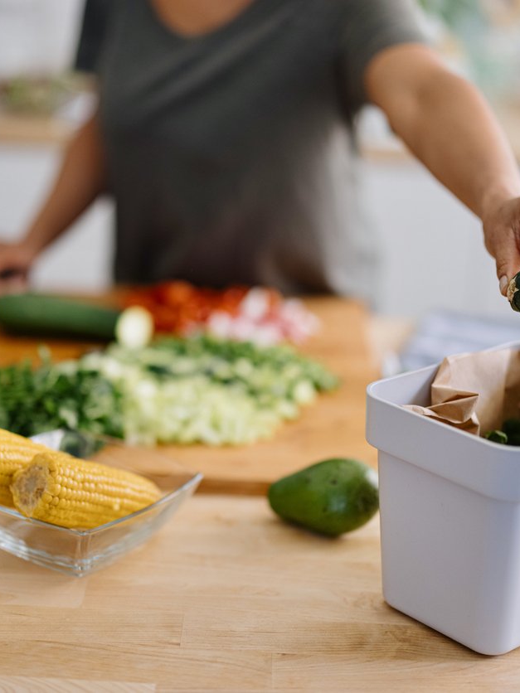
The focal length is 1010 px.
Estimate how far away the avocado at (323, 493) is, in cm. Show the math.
Endpoints: (267, 497), (379, 497)
Real span ≈ 11.6 cm
Span in pixels = 379 − 267 = 112 px
Distance from the camera = focal length × real span ÷ span in pixels = 1010 × 11.6 ÷ 112 = 104.6 cm
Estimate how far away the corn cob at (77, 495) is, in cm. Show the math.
Endpoints: (15, 474), (144, 509)
Real span ≈ 12.6 cm
Span in pixels = √((144 − 15)² + (509 − 474)²) = 134 px
Distance from the camera = focal length × real span ÷ span in pixels = 1010 × 12.6 ÷ 134 = 95.0 cm
